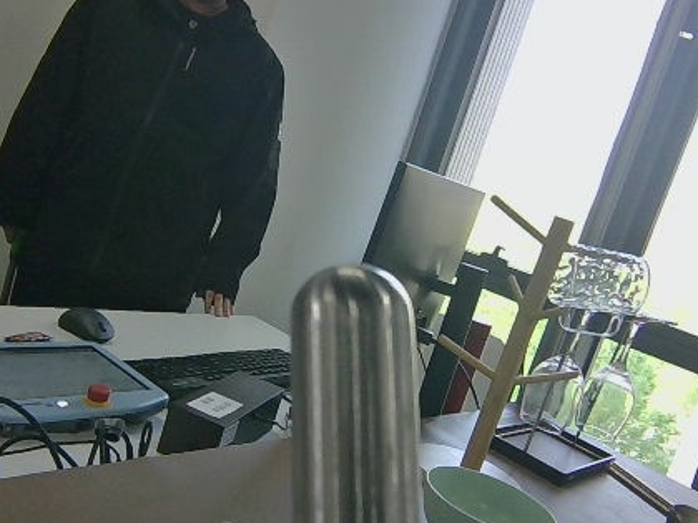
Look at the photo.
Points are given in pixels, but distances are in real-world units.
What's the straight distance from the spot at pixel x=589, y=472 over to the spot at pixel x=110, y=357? Around 742 mm, point to point.
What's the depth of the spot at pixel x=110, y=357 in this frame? The depth is 1185 mm.
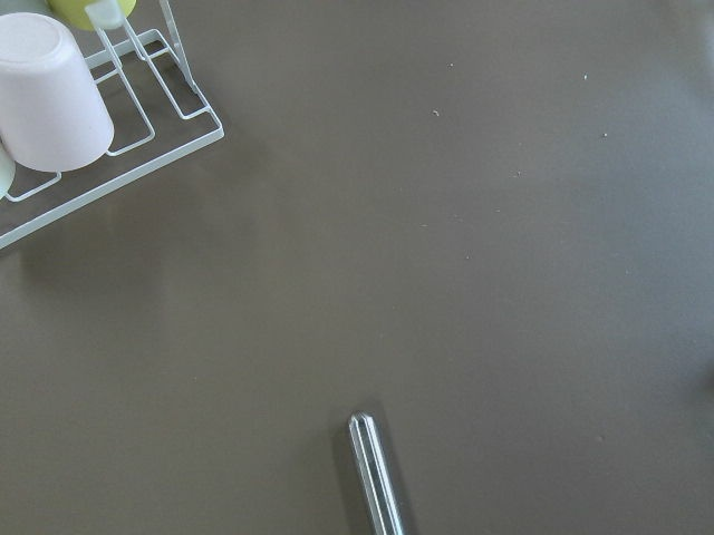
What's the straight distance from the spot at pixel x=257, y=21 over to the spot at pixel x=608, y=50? Around 381 mm, point to point.
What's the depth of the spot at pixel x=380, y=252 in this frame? The depth is 467 mm.
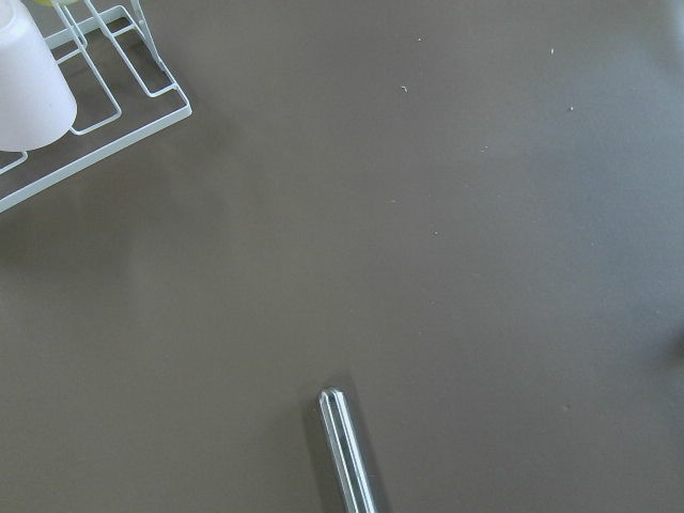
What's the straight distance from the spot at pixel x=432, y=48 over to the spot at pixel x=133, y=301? Around 384 mm, point to point.
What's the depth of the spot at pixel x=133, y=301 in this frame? The depth is 410 mm.
